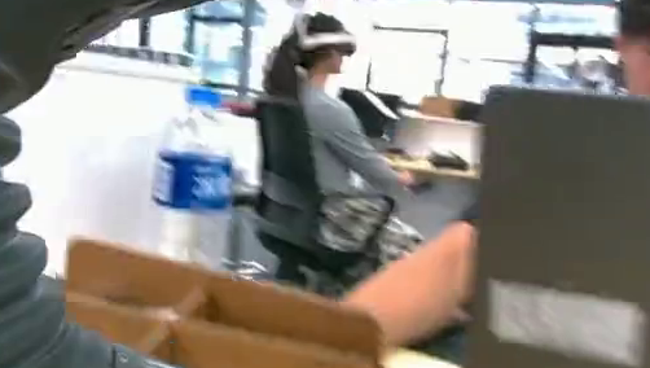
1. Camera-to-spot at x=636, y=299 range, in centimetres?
Close to 22.6 centimetres.
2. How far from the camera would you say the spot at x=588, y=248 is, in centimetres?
The depth is 23.3 centimetres.
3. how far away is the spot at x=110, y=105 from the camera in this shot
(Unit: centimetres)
Close to 59.0 centimetres.
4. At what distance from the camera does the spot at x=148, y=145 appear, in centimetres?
Depth: 63.4 centimetres.
